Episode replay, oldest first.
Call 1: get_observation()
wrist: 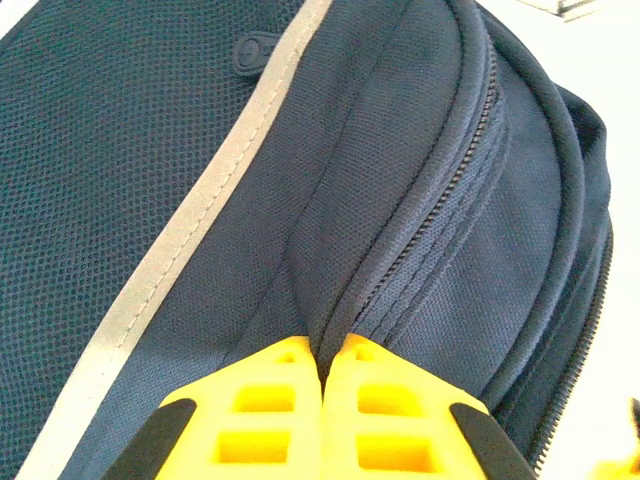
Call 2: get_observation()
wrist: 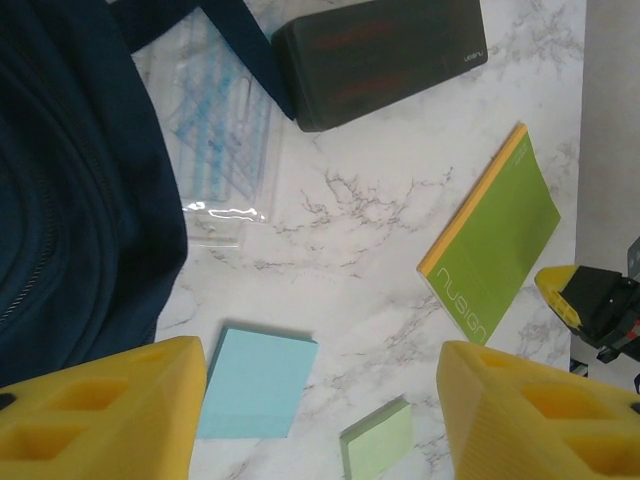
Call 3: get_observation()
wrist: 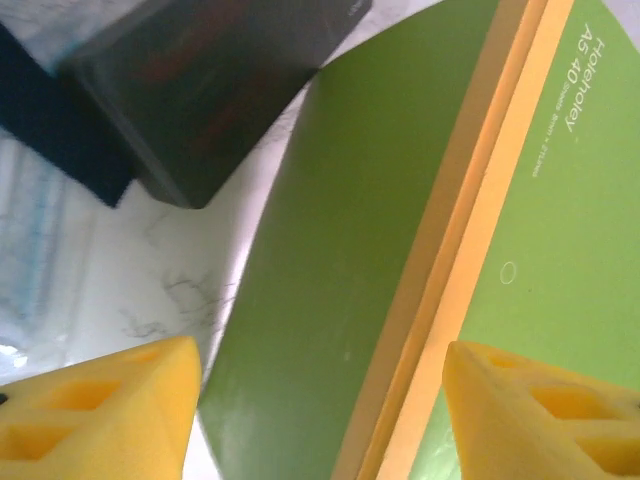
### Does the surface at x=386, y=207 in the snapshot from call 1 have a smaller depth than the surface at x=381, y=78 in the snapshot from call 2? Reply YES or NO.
YES.

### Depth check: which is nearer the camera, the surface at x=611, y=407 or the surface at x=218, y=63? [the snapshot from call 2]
The surface at x=611, y=407.

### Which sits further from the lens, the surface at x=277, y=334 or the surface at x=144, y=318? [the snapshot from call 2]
The surface at x=277, y=334.

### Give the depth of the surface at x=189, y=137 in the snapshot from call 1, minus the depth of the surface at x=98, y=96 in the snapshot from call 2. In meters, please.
-0.032 m.

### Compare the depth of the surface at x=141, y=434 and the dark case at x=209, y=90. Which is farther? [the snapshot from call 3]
The dark case at x=209, y=90.

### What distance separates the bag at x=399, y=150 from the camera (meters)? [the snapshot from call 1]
0.084 m.

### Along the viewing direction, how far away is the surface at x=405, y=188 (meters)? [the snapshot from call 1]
0.082 m.

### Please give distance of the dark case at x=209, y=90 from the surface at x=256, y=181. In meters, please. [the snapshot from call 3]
0.082 m.

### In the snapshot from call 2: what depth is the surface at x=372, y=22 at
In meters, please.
0.258 m.

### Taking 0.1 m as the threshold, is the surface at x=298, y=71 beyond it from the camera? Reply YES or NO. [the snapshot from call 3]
YES.

